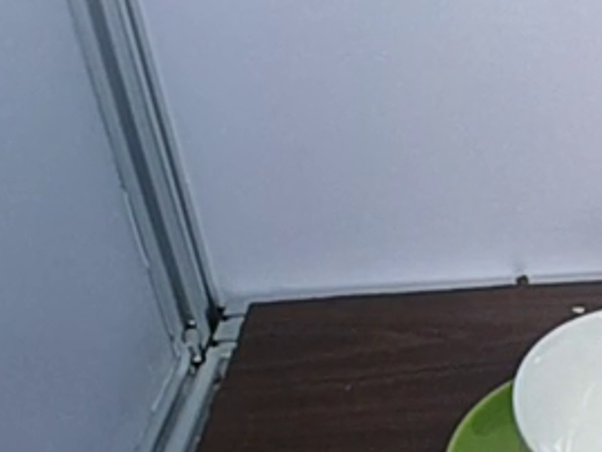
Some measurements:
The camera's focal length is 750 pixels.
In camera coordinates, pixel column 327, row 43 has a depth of 17.6 inches.
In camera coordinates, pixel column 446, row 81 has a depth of 17.5 inches.
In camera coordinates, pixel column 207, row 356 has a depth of 18.7 inches.
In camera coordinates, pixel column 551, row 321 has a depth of 16.2 inches.
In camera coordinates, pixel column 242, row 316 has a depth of 19.3 inches.
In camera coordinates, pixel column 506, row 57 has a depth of 17.1 inches.
